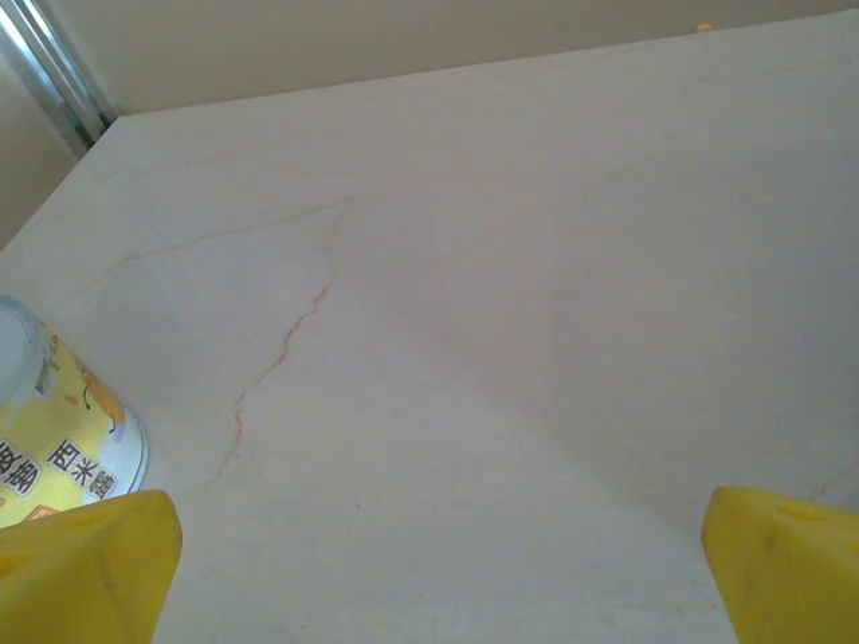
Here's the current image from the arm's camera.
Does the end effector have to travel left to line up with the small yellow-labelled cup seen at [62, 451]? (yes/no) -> Yes.
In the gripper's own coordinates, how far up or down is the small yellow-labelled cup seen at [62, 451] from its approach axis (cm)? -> down by 3.1
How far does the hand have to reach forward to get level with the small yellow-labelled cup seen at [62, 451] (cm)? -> 5.4
